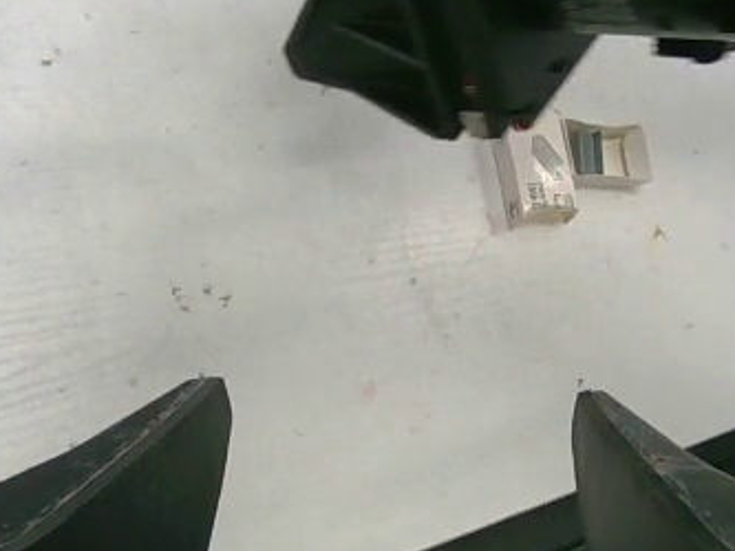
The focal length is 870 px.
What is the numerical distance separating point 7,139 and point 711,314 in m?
0.336

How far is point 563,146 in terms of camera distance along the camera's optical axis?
1.307ft

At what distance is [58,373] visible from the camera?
0.301m

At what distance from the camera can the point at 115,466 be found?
0.340ft

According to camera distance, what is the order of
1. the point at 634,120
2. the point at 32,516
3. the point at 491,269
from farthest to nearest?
the point at 634,120
the point at 491,269
the point at 32,516

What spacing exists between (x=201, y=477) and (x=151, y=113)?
0.231 m

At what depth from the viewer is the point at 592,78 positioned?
0.444 metres

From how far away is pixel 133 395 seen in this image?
0.309 metres

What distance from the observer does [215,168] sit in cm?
34.4

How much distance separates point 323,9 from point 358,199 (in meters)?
0.121

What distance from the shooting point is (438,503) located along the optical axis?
34.7 centimetres

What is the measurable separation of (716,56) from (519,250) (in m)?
0.198

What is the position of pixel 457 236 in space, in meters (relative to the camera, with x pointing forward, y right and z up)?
(0.384, 0.040, 0.017)

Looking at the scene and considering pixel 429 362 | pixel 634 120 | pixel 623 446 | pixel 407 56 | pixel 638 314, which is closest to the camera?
pixel 623 446

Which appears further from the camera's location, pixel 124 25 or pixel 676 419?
pixel 676 419

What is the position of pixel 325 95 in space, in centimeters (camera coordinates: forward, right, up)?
(37.3, -1.7, 7.6)

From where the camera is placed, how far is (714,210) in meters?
0.458

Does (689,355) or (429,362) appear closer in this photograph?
(429,362)

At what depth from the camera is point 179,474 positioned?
0.125 m

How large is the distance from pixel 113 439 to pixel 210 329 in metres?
0.214

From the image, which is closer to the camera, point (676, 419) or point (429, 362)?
point (429, 362)

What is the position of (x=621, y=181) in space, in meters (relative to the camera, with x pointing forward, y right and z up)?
(0.427, 0.127, 0.047)

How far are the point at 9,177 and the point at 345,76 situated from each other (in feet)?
0.415
